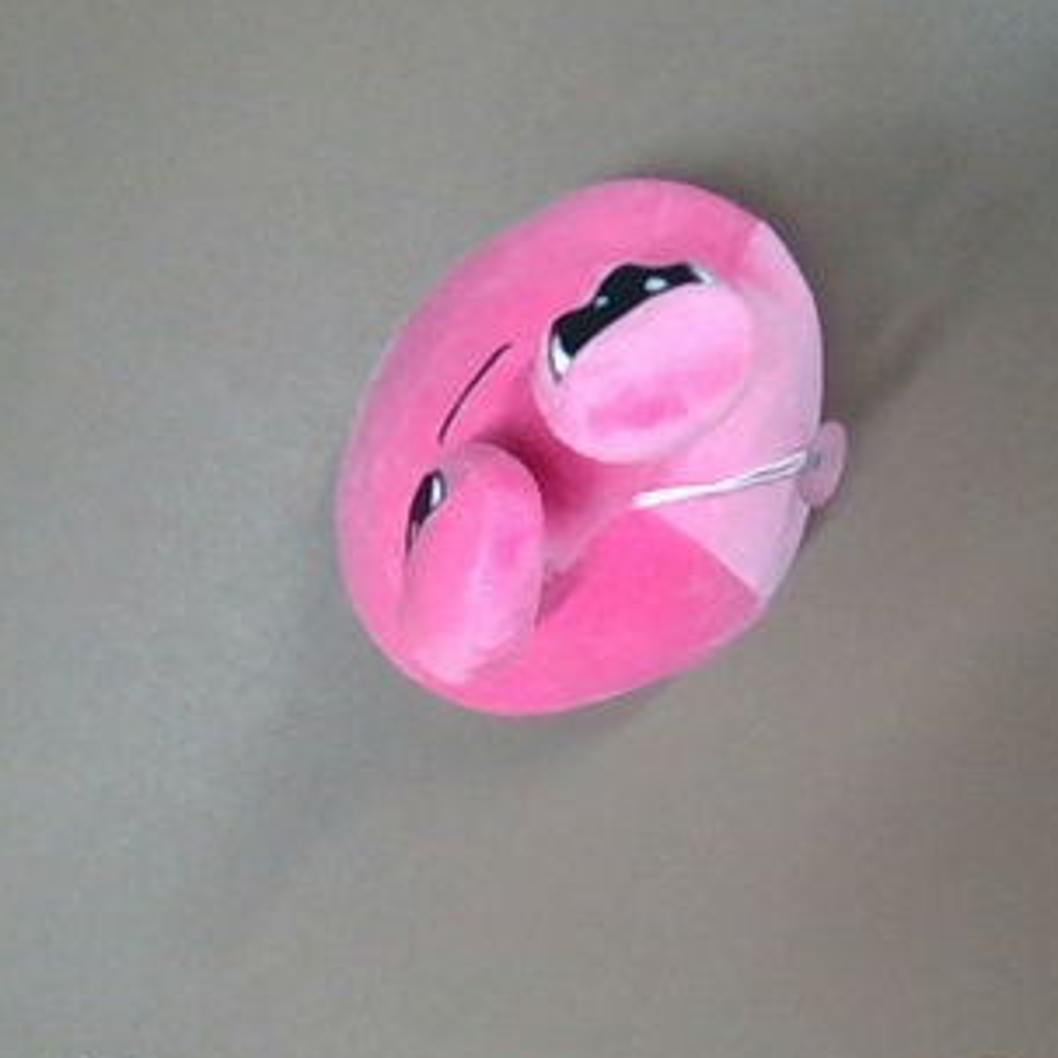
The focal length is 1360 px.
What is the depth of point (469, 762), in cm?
55.2
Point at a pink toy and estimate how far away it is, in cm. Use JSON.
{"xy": [588, 459], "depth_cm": 36.2}
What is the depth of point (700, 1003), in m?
0.58
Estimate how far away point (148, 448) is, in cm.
52.3
